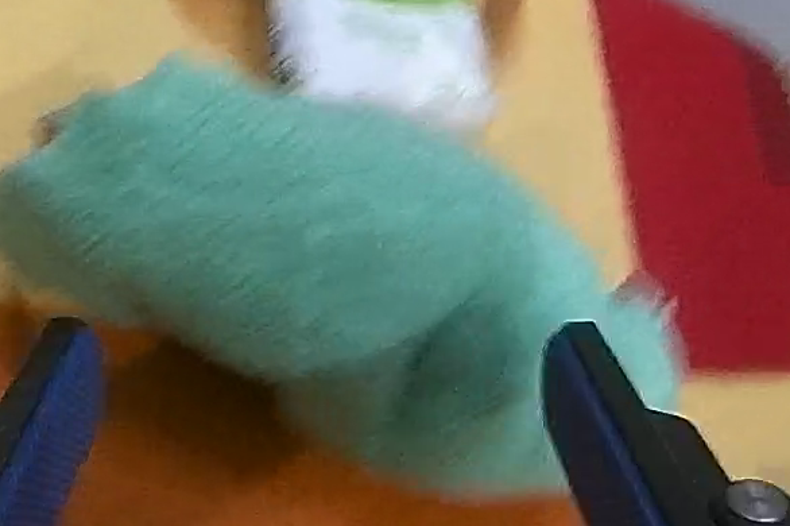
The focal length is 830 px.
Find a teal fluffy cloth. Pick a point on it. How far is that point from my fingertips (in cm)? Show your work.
Where the fingertips would meet: at (319, 357), depth ≈ 13.1 cm
Teal fluffy cloth: at (343, 256), depth ≈ 12.5 cm
Ahead = object depth − fingertip depth = 12.5 − 13.1 = -0.6 cm
Right of the fingertips ≈ 0.4 cm
Down from the fingertips ≈ -1.7 cm
Distance = √(ahead² + right² + down²) = √((-0.6)² + 0.4² + (-1.7)²) = 1.8 cm
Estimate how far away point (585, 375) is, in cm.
10.1
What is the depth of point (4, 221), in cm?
12.7
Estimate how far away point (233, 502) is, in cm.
14.8
